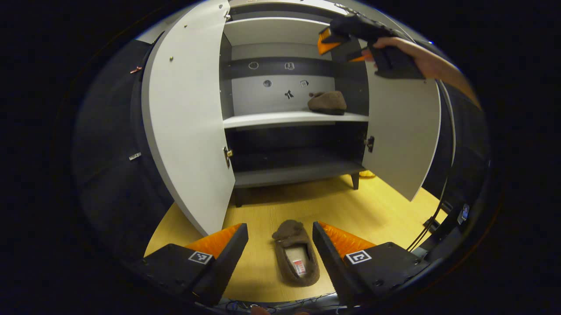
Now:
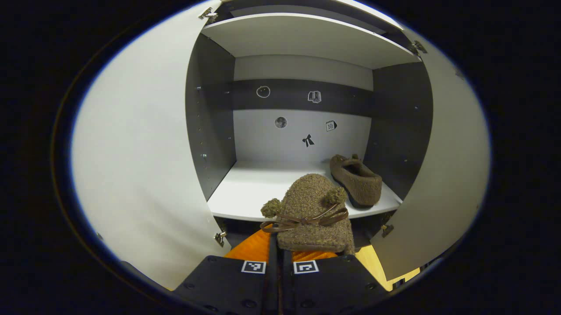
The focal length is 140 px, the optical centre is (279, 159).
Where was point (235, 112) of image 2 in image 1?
[232, 80]
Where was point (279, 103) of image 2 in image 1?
[265, 72]
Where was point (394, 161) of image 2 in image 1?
[355, 96]
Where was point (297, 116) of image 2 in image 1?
[279, 78]
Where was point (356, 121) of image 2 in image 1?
[322, 80]
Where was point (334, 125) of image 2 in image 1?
[306, 83]
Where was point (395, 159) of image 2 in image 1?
[355, 95]
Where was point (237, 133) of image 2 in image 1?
[235, 94]
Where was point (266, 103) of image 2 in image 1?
[255, 72]
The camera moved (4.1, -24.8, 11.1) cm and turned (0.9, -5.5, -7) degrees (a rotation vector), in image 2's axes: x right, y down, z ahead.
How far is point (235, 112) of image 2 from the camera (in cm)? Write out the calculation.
Same point in image 1: (232, 80)
Lens distortion: too large to triangulate
Estimated depth ≈ 43.5 cm
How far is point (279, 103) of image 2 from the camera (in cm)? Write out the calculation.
Same point in image 1: (265, 72)
Lens distortion: too large to triangulate
Estimated depth ≈ 42.5 cm
